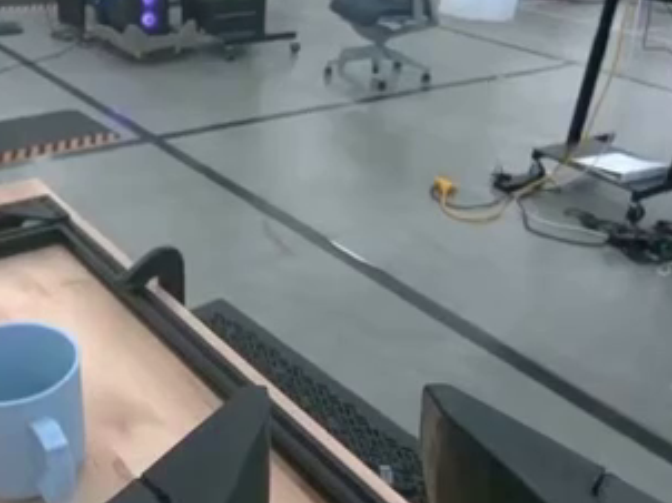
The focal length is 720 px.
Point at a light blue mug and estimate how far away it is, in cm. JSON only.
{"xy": [12, 410], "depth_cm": 41.4}
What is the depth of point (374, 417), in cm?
94.8
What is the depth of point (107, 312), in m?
0.660
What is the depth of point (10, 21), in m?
1.036
